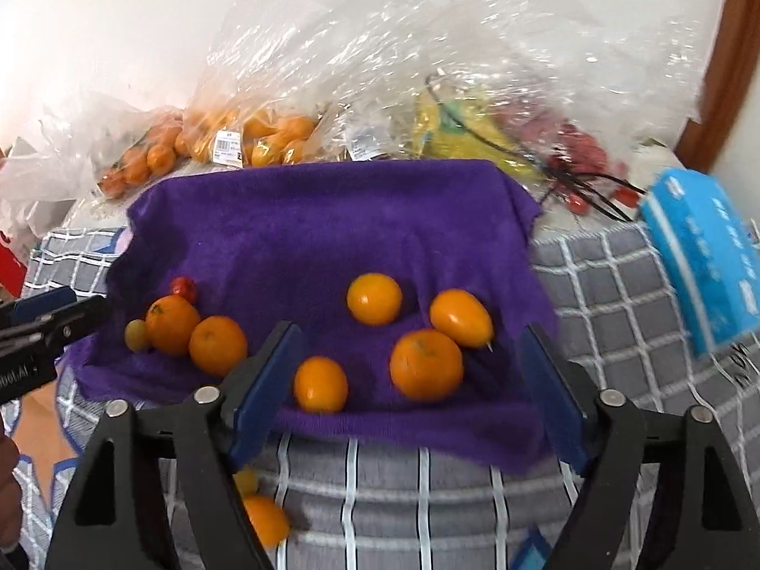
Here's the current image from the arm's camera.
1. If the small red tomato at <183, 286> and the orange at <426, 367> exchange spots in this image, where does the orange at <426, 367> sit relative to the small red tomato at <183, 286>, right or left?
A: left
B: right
A: left
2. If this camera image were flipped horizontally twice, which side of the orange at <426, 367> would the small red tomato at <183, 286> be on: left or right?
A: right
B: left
B: left
